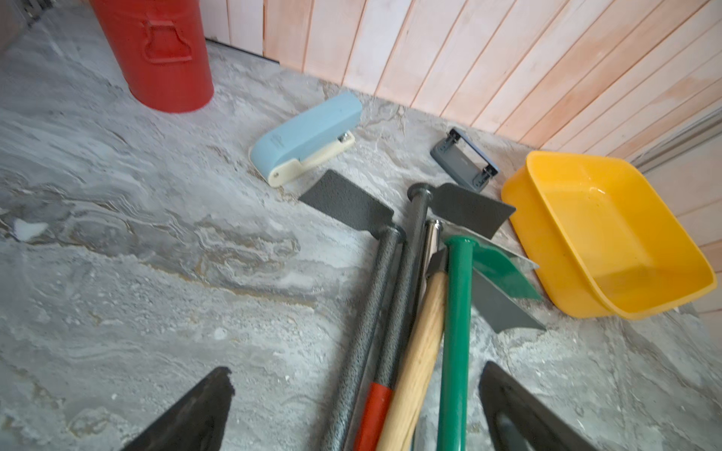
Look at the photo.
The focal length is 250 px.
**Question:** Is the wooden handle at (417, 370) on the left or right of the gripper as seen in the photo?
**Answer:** right

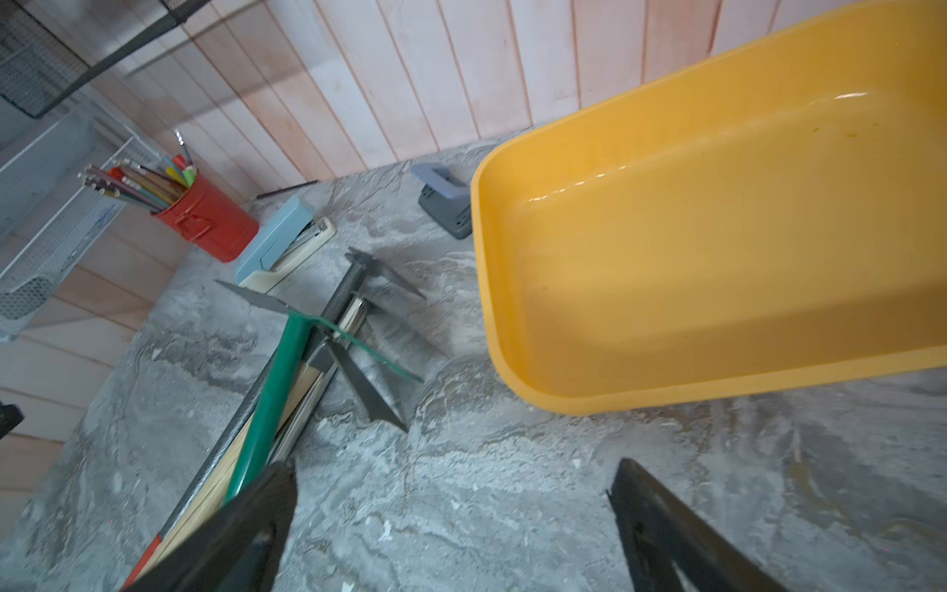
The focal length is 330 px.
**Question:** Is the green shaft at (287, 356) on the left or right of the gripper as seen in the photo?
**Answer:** left

